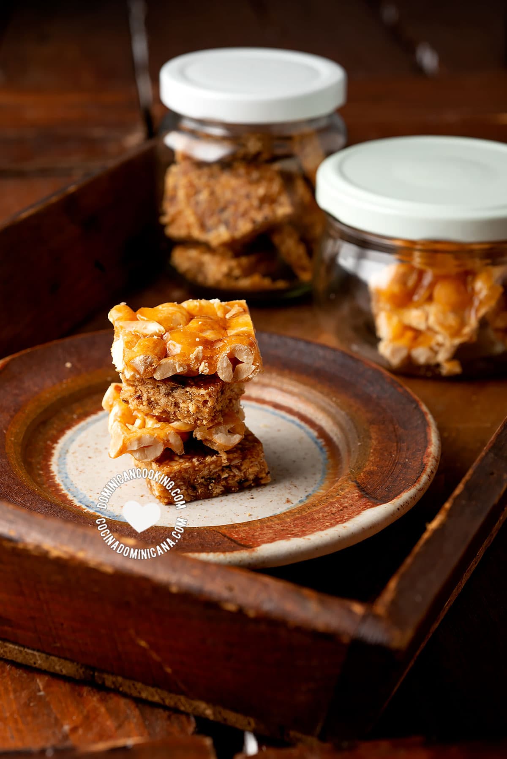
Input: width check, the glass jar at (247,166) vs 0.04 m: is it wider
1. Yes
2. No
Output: 1. Yes
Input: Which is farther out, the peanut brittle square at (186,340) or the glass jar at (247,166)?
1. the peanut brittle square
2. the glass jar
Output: 2. the glass jar
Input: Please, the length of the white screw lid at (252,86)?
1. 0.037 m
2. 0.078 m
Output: 2. 0.078 m
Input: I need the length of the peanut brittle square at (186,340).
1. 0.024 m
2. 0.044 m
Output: 2. 0.044 m
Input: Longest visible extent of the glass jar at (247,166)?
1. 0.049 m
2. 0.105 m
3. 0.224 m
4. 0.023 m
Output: 2. 0.105 m
